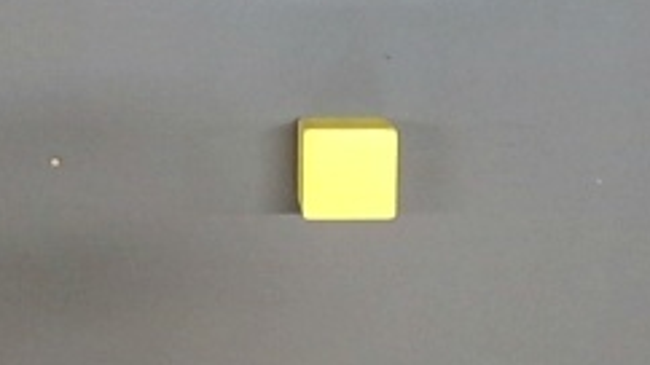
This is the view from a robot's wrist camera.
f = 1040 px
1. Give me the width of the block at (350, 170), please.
5.4 cm.
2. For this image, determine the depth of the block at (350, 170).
55.0 cm.
